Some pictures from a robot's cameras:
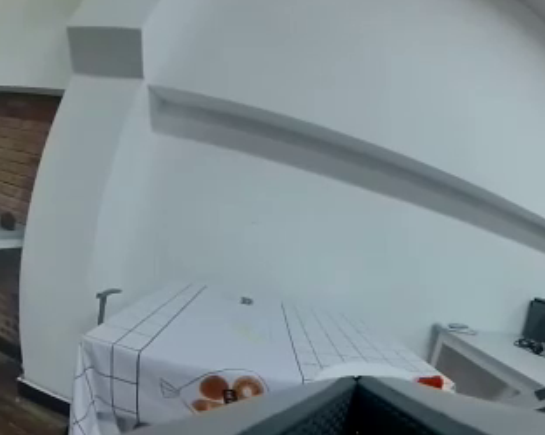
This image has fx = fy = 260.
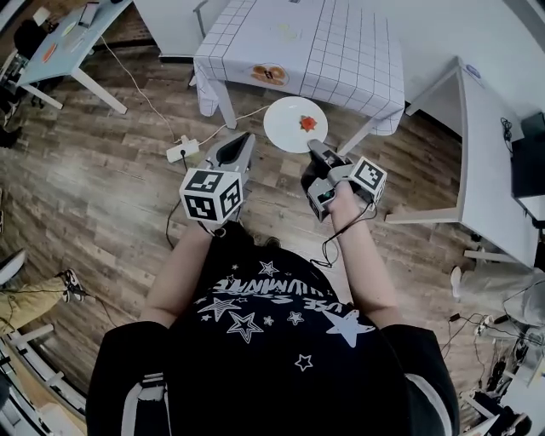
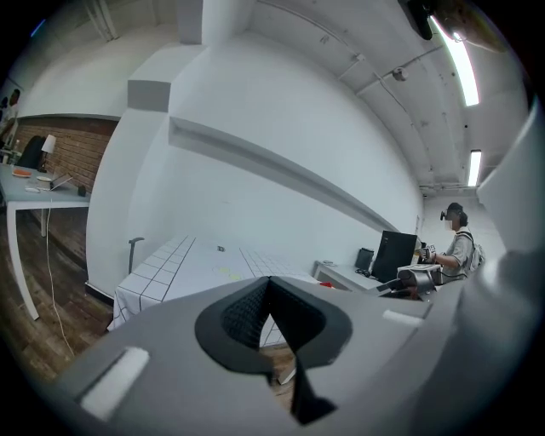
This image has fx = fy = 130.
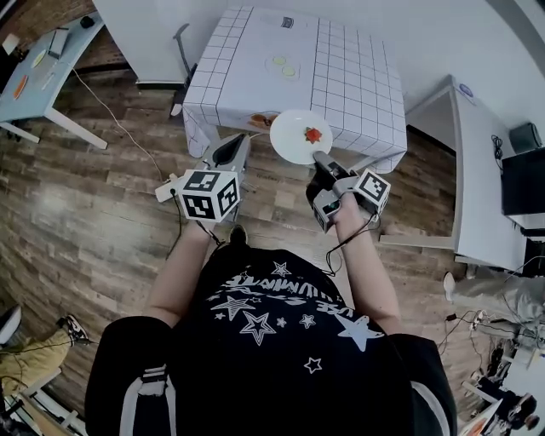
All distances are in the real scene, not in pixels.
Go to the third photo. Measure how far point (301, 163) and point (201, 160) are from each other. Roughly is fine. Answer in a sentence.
Measured in 3D, the distance from point (301, 163) to point (201, 160) is 739 mm.
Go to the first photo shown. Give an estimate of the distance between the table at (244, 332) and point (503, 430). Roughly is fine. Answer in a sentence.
From the table at (244, 332) to point (503, 430) it is 640 mm.
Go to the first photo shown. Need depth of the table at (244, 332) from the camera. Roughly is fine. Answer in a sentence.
The camera sees the table at (244, 332) at a depth of 623 mm.
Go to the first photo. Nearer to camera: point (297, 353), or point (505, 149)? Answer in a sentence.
Of the two, point (297, 353) and point (505, 149), the one nearest the camera is point (297, 353).
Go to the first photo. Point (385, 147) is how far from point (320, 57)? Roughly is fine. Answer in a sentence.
The vector from point (320, 57) to point (385, 147) has a length of 479 mm.
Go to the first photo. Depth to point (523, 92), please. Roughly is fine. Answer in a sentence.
The camera's distance to point (523, 92) comes out to 1033 mm.
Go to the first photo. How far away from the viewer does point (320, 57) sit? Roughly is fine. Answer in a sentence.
Seen from the camera, point (320, 57) lies at a depth of 1053 mm.
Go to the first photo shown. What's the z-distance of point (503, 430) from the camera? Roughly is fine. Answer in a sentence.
Seen from the camera, point (503, 430) lies at a depth of 38 mm.
